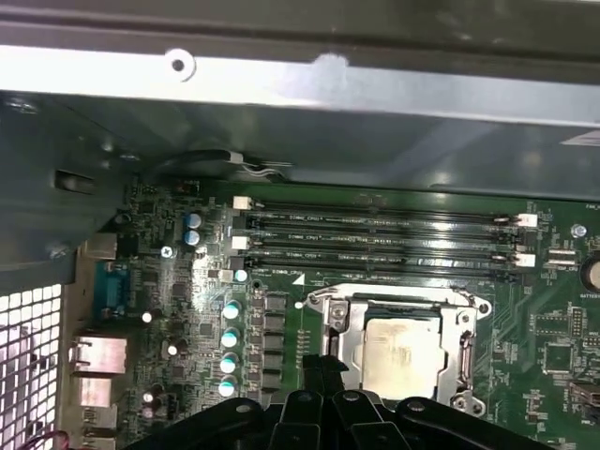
the small capacitors at (230, 338) z-depth (cm): 19
the surface at (82, 294) z-depth (cm): 18
the surface at (472, 293) z-depth (cm): 20
the surface at (112, 272) z-depth (cm): 20
the surface at (247, 322) z-depth (cm): 20
the surface at (230, 177) z-depth (cm): 20
measured depth of the surface at (331, 329) (cm): 20
